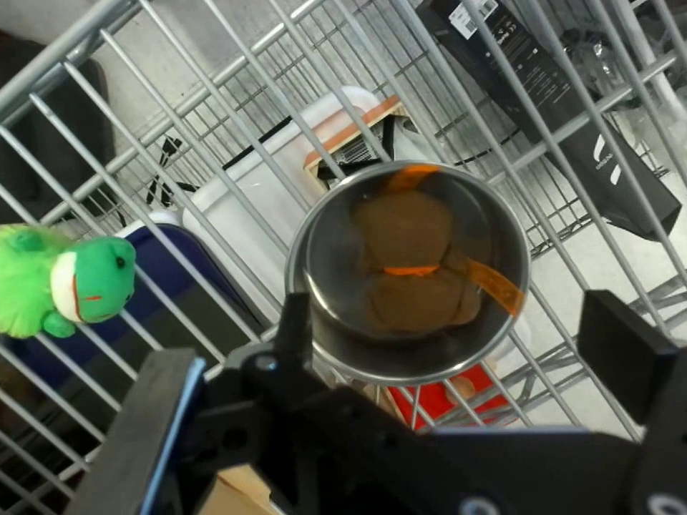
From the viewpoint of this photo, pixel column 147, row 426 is 9cm away.
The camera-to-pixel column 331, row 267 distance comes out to 22cm.
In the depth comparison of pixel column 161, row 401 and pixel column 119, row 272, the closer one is pixel column 161, row 401.
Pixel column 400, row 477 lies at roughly 7cm from the camera.
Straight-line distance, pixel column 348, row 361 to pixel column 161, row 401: 13cm.
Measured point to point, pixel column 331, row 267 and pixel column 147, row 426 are 13cm apart.
